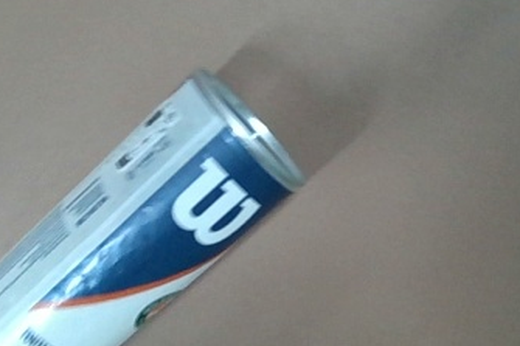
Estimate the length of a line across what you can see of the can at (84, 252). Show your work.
True span: about 6.6 cm
Edges: (49, 215), (146, 318)
Span in pixels = sqrt((146 - 49)^2 + (318 - 215)^2) = 141 px
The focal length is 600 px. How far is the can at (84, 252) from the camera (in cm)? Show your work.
Distance from the camera = focal length * true span / span in pixels = 600 * 6.6 / 141 = 28.1 cm
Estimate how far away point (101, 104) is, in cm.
33.0
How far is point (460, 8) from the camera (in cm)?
30.1
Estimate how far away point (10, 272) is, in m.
0.282
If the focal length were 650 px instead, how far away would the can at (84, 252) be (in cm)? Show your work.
Distance from the camera = focal length * true span / span in pixels = 650 * 6.6 / 141 = 30.4 cm
